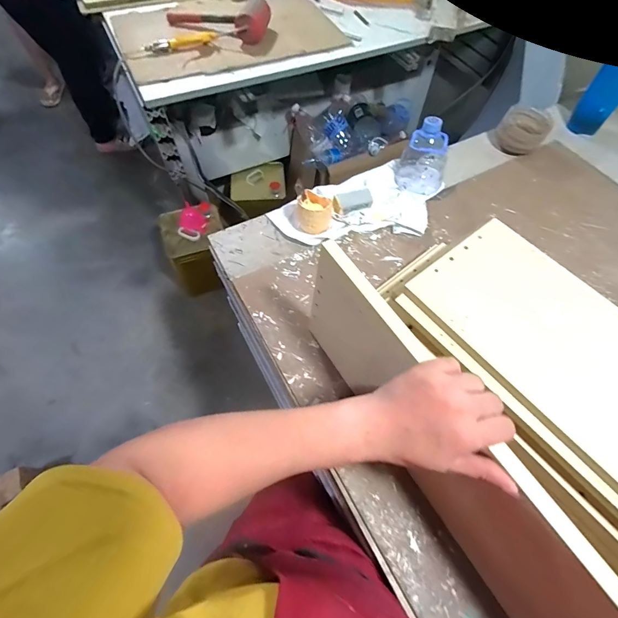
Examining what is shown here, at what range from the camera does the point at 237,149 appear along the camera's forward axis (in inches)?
57.71

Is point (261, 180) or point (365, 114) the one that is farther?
point (261, 180)

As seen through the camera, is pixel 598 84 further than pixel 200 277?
No

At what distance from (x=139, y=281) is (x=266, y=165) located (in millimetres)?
864

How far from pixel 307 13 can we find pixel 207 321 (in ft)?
4.153

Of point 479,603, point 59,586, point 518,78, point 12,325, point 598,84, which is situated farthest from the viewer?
point 12,325

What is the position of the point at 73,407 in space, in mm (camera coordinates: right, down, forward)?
(-981, 408, 1497)

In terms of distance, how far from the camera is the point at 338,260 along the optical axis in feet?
1.224

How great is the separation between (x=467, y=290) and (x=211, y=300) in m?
1.378

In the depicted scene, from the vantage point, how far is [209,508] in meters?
0.276

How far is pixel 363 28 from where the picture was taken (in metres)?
1.115

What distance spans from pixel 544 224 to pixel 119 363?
156.7 cm

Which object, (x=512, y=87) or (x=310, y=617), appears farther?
(x=512, y=87)

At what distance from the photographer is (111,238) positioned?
5.559 ft

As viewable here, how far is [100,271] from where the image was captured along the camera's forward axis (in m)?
1.718

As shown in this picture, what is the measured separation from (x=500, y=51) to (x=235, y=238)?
1368 millimetres

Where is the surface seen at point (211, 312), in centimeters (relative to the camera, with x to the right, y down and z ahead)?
(-46.3, 1.3, 166.7)

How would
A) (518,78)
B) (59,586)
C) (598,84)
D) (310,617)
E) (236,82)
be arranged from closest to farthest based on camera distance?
(59,586) → (310,617) → (598,84) → (236,82) → (518,78)

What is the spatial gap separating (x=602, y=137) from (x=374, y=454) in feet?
3.322

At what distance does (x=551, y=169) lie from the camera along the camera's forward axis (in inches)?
29.14

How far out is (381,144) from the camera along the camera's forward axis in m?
1.408

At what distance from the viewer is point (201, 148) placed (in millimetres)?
1393

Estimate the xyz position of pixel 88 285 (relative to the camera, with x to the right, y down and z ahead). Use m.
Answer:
(-1.058, -0.116, 1.714)
